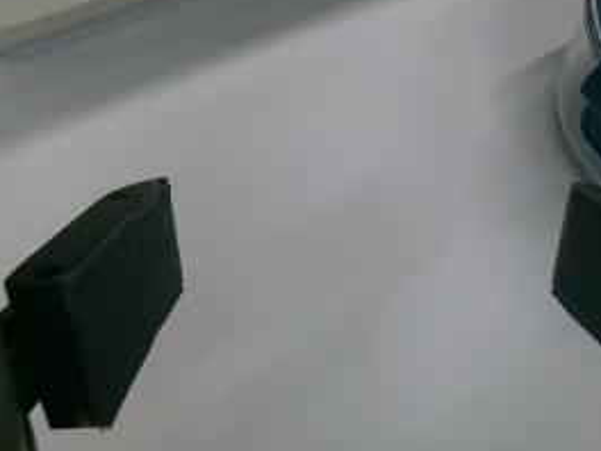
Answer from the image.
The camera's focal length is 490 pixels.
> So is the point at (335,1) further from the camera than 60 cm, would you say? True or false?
False.
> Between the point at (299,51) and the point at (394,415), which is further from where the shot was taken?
The point at (299,51).
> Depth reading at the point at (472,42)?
~24.9 cm.
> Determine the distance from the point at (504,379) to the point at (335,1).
~19.7 cm.
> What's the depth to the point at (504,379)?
~17.9 cm.
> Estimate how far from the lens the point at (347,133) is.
~22.0 cm.
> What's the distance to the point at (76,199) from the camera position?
~19.7 cm.
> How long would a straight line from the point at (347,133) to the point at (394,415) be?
~11.9 cm.
